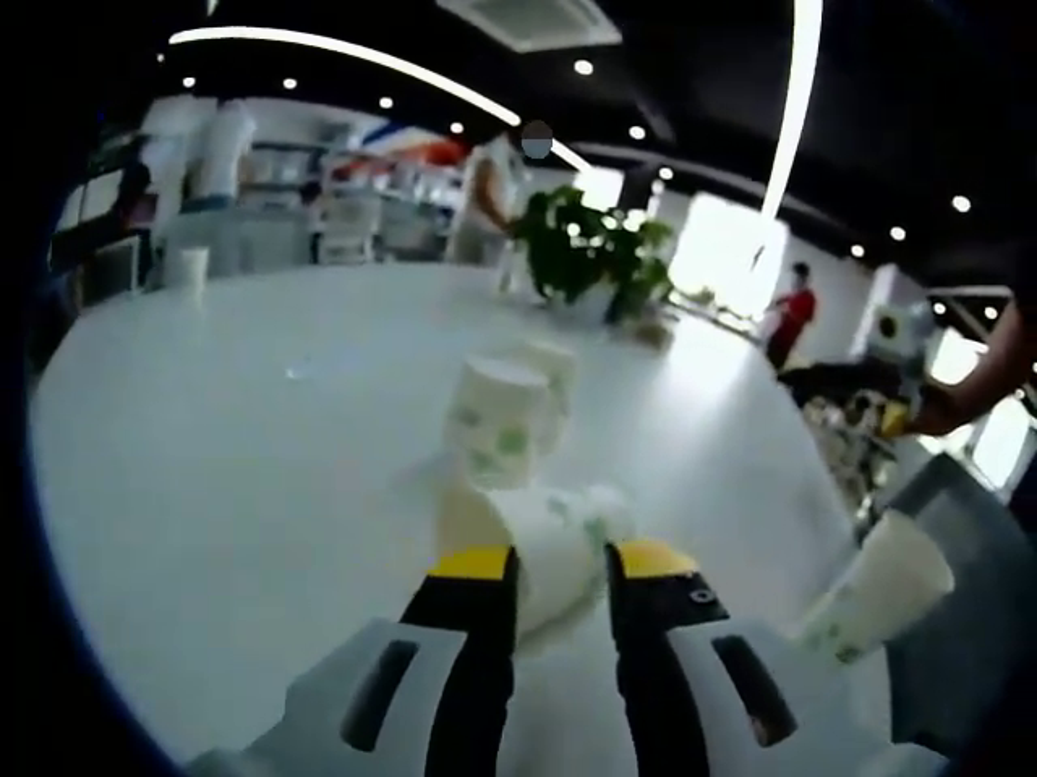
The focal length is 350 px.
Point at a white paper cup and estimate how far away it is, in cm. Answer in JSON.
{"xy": [498, 416], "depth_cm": 19.1}
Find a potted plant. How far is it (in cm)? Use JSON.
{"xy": [580, 250], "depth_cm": 64.7}
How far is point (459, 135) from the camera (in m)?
4.528
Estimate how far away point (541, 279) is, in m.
0.711
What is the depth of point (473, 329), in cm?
52.4
